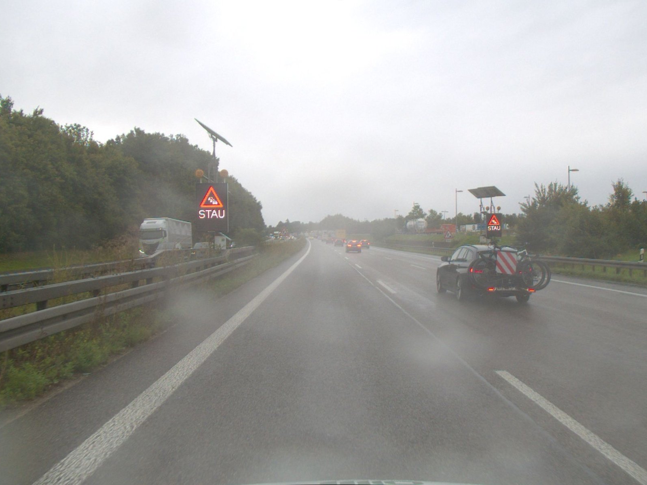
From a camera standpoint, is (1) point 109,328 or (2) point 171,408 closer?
(2) point 171,408

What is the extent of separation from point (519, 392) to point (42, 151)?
71472mm

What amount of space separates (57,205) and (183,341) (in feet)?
198

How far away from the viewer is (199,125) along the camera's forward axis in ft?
93.1

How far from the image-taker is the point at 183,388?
699cm

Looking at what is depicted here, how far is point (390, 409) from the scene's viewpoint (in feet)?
20.1

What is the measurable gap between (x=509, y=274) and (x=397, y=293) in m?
5.81

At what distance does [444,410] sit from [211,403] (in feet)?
7.33

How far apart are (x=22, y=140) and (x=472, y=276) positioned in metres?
61.4

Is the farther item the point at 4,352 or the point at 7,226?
the point at 7,226

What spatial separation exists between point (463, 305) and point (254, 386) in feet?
32.2

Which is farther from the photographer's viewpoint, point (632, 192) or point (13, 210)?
point (13, 210)

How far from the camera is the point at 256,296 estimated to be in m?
18.5

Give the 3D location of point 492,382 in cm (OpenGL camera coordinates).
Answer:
(190, -150, -731)

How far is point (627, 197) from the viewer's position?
4455 centimetres

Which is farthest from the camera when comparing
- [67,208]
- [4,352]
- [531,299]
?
[67,208]

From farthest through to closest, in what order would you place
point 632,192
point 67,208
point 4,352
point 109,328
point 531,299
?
point 67,208 → point 632,192 → point 531,299 → point 109,328 → point 4,352

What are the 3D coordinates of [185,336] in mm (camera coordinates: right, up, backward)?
(-2285, -1476, -10862)

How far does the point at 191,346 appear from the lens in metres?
9.67

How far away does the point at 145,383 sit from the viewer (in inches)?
279

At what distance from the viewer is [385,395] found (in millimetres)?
6580

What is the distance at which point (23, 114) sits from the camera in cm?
7565

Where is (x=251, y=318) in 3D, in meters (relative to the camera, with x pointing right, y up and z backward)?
(-1.47, -1.47, -13.34)
